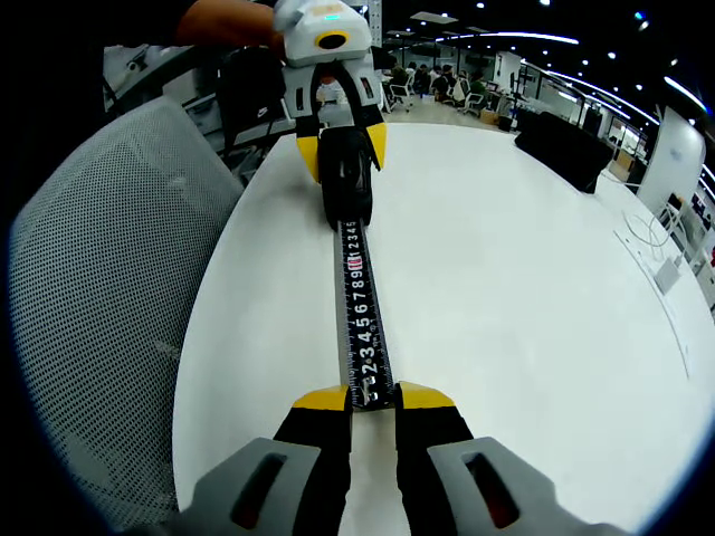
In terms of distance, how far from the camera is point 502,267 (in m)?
0.18

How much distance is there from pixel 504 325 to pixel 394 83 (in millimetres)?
4718

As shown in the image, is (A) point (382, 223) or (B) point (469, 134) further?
(B) point (469, 134)

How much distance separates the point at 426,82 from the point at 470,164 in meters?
5.62

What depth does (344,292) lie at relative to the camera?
16.1 cm

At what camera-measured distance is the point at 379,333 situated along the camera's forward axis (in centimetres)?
13.8

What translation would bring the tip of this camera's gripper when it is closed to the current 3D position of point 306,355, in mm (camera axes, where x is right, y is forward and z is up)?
(-42, 16, 10)

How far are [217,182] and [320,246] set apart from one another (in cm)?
19.9

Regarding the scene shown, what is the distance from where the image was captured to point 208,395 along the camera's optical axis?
4.68 inches

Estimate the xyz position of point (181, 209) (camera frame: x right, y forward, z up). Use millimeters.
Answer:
(-208, 201, 73)

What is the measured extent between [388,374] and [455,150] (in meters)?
0.41

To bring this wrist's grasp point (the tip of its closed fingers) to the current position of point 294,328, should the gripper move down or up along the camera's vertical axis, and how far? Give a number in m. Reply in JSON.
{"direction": "up", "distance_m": 0.024}

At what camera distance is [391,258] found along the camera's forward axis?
0.19 metres

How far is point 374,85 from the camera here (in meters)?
0.18

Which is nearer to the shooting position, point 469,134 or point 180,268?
point 180,268

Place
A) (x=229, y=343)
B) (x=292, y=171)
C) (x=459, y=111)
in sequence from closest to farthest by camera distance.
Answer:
(x=229, y=343) < (x=292, y=171) < (x=459, y=111)

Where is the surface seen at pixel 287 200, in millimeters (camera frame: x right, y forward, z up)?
(-94, 263, 88)

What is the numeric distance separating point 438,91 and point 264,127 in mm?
5180

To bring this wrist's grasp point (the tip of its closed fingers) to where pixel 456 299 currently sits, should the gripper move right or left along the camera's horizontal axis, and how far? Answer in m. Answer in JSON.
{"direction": "right", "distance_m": 0.062}

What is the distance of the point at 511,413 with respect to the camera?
108mm

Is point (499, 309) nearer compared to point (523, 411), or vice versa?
point (523, 411)

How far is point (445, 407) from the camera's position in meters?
0.08

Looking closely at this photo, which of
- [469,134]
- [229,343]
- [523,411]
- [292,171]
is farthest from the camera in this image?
[469,134]

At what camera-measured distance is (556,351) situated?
129 mm

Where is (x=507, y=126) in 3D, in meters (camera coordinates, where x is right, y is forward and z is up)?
(2.729, 3.324, 2.851)

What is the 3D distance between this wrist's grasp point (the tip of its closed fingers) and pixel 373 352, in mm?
18

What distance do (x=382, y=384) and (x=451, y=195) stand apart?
0.23 metres
